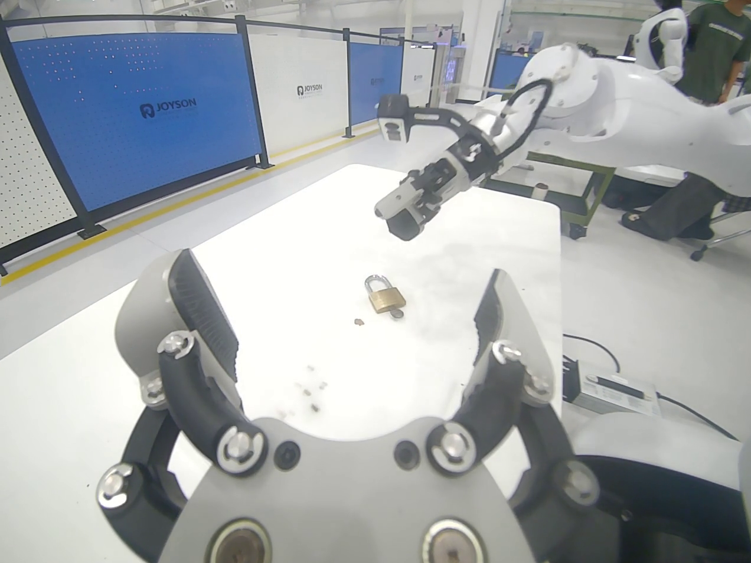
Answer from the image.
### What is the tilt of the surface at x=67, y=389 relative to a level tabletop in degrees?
0 degrees

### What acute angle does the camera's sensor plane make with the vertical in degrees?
41 degrees

